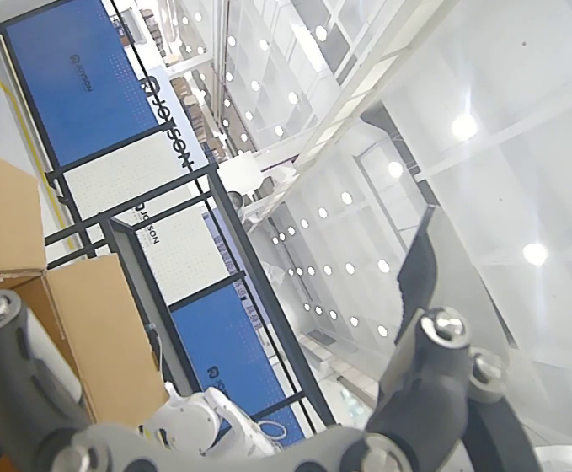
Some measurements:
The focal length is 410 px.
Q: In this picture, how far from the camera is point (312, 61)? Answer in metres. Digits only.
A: 5.86
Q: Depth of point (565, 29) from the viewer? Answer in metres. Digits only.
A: 4.08
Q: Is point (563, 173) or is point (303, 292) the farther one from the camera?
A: point (303, 292)
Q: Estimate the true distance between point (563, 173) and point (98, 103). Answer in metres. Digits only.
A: 4.79
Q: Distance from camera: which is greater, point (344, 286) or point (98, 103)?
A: point (344, 286)
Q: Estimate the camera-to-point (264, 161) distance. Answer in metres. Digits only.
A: 6.74
